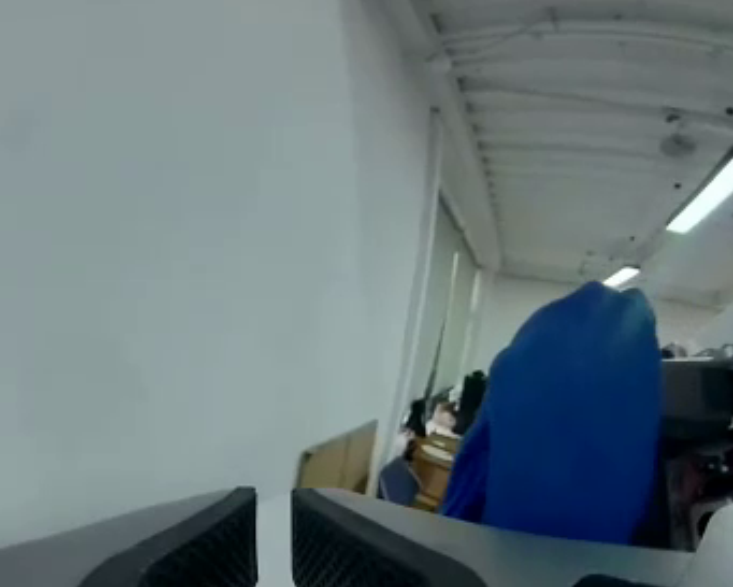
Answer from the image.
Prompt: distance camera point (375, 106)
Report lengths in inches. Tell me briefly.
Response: Approximately 46.2in.

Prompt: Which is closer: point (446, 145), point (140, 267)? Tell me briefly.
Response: The nearer one is point (140, 267).

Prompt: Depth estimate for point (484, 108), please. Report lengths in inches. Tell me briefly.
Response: It's roughly 81.0in from the lens.

